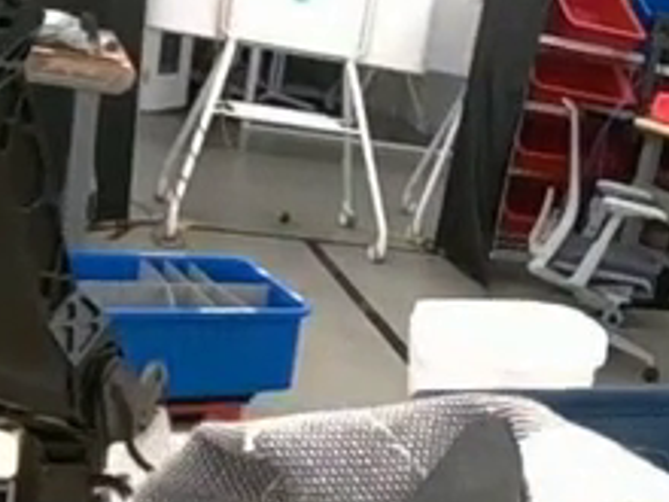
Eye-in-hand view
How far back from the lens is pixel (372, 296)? 4.01 m
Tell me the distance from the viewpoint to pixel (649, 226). 4.06 m
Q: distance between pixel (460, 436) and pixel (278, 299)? 2.16 m
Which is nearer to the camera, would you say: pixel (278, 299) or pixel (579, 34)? pixel (278, 299)
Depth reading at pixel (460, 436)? 0.10 m
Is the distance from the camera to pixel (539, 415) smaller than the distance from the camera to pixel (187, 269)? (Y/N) Y
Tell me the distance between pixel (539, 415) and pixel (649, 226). 4.17 m
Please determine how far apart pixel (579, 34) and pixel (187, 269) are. 2.56 m
